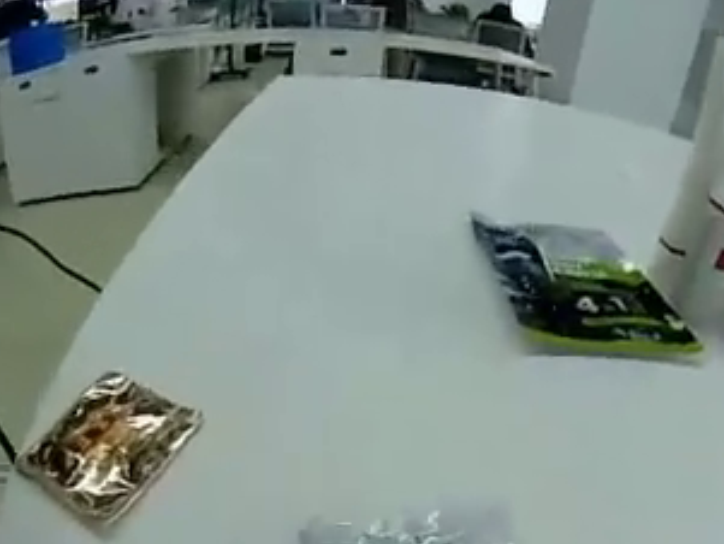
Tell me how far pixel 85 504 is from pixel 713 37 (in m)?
3.930

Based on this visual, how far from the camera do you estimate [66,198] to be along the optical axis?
246.2cm

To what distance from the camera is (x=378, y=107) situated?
728 millimetres

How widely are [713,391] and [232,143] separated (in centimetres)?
49.3

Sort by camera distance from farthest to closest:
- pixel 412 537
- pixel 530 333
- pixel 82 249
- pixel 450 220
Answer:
pixel 82 249, pixel 450 220, pixel 530 333, pixel 412 537

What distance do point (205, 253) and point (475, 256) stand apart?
6.76 inches

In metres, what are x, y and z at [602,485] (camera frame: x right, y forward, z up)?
(0.095, 0.171, -0.081)

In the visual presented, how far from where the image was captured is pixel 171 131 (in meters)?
2.996

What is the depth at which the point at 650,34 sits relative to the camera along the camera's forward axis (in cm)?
227.7

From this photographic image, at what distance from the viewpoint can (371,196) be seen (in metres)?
0.405

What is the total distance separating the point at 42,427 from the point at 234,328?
0.105 metres

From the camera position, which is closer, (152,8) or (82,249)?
(82,249)

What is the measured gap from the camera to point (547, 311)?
0.266 metres

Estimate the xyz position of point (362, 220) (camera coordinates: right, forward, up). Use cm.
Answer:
(0.0, 36.4, 3.7)

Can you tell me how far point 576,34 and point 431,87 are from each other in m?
2.029

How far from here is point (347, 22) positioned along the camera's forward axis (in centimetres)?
342.4

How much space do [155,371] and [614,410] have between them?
214 mm

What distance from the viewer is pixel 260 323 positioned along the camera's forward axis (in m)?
0.251

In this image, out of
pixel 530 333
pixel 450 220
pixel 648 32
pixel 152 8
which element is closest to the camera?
pixel 530 333

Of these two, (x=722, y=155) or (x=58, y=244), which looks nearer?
(x=722, y=155)

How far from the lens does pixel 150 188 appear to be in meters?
2.505

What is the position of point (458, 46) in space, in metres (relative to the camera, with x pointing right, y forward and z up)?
(0.477, 2.598, 1.274)

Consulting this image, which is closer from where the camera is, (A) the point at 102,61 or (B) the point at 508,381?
(B) the point at 508,381
